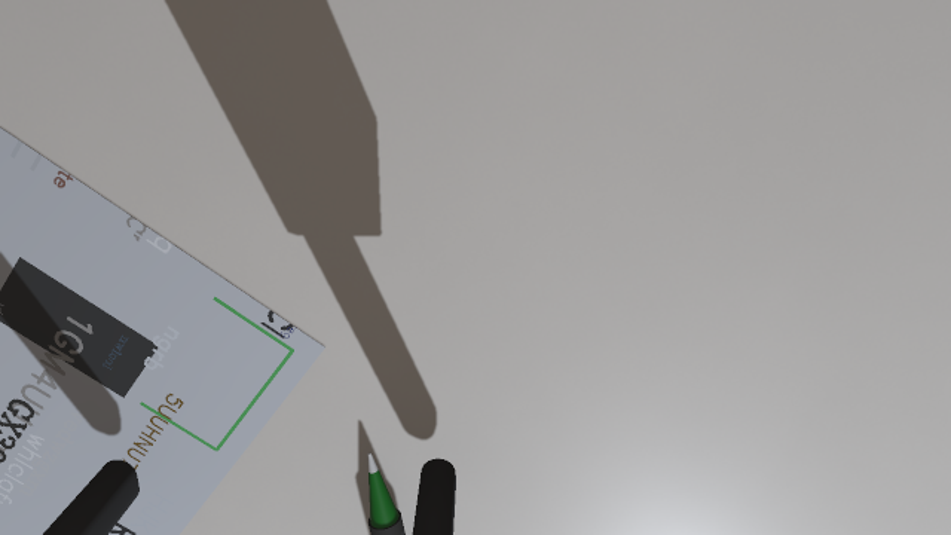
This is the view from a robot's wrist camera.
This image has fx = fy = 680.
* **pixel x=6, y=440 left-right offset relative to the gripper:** Left by 7 cm
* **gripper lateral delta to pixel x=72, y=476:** Left by 5 cm
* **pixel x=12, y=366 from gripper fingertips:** 7 cm
